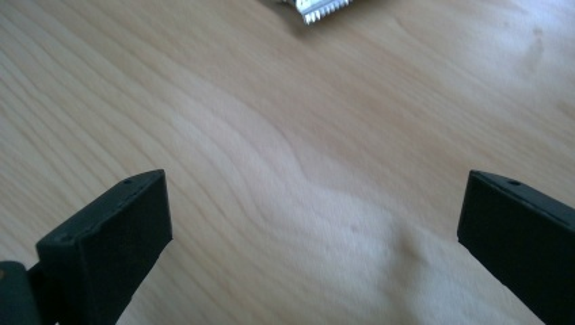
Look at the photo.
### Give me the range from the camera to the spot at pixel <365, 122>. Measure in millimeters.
I'd say 142 mm.

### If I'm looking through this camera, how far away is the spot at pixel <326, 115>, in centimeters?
I'd say 14.3 cm.

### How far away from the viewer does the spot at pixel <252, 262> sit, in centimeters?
Its depth is about 11.7 cm.

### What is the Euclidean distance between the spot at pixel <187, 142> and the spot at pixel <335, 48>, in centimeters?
~9.3 cm

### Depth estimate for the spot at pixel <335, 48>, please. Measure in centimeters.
It's roughly 16.0 cm from the lens.

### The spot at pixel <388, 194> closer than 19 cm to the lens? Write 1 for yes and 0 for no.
1

